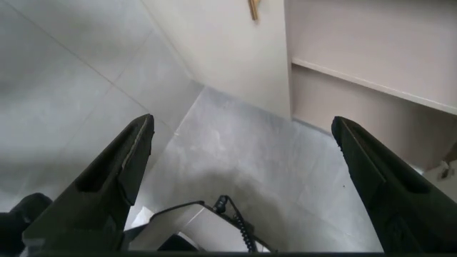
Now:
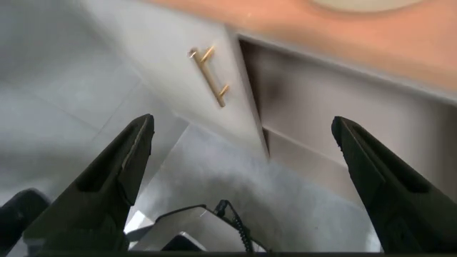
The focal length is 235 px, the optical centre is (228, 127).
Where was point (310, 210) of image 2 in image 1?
[334, 172]
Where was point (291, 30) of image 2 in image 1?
out of view
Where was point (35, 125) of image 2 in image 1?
[44, 68]
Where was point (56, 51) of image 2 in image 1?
out of view
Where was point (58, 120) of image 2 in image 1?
[69, 65]
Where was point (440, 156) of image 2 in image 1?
out of view
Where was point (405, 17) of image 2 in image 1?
out of view
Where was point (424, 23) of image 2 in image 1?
out of view
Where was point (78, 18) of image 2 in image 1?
out of view
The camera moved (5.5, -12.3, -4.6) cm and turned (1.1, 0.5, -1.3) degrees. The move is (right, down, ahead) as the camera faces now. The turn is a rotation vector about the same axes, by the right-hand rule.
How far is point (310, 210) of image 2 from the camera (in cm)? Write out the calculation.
Same point in image 1: (334, 172)
Lens distortion: small
Without the rotation = (334, 172) rotated by (-1.1, -0.5, 1.3) degrees = (331, 179)
Shift in y = 179 − 210 = -31 px
Pixels from centre = 179 − 127 = 52 px
Depth = (focal length × move down − pixels from centre × move ahead) ÷ shift = (235 × (-12.3) − 52 × (-4.6)) ÷ (-31) = (-2890.5 − (-239.2)) ÷ (-31) = -2651.3 ÷ (-31) = 85.5 cm
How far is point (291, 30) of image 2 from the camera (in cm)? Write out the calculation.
Same point in image 1: out of view, so can't triangulate
Depth ≈ 20.5 cm
